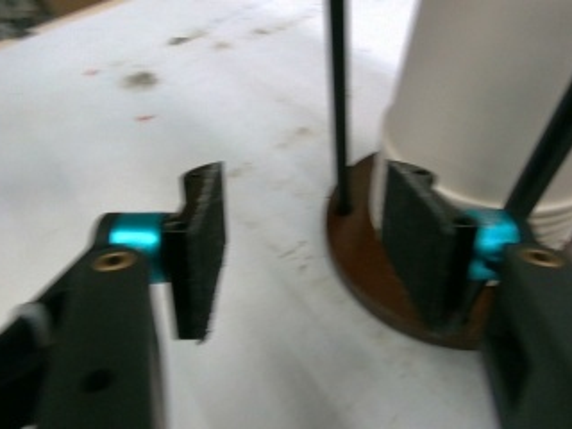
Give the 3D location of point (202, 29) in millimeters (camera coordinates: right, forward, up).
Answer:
(-77, 354, 170)

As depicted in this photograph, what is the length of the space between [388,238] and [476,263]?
2.8 centimetres

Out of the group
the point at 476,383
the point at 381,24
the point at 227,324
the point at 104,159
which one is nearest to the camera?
the point at 476,383

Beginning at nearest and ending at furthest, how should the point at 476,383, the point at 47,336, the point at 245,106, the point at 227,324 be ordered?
the point at 47,336 < the point at 476,383 < the point at 227,324 < the point at 245,106

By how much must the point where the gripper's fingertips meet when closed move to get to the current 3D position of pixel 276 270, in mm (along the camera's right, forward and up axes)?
(-10, 61, -19)

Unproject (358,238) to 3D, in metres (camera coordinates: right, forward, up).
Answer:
(0.031, 0.167, -0.010)

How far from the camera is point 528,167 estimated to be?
9.0cm

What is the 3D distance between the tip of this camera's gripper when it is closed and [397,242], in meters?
0.026

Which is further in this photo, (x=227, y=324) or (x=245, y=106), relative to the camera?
(x=245, y=106)

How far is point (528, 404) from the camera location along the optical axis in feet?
0.206

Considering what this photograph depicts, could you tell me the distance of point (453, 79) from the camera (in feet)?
0.342

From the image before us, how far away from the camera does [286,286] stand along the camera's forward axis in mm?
168

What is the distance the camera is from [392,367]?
14.2 cm

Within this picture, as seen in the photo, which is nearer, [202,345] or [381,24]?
[202,345]

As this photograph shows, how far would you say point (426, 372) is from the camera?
140mm

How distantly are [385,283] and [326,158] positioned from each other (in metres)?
0.091

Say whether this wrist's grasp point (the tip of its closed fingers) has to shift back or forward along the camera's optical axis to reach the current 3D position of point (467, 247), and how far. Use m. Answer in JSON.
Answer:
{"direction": "back", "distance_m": 0.033}

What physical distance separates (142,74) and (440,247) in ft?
0.970

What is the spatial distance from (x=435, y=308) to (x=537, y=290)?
2.4 centimetres

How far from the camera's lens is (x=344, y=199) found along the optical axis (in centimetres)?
17.0

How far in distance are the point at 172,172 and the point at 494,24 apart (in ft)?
0.579

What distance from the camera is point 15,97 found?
11.94 inches

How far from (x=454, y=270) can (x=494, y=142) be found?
0.045m

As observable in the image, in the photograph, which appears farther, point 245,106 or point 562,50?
point 245,106

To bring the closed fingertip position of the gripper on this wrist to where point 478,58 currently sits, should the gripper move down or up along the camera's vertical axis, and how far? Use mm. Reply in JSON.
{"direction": "up", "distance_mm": 45}

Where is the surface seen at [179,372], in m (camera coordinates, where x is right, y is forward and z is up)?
(-0.041, 0.147, -0.060)

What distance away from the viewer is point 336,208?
0.179 meters
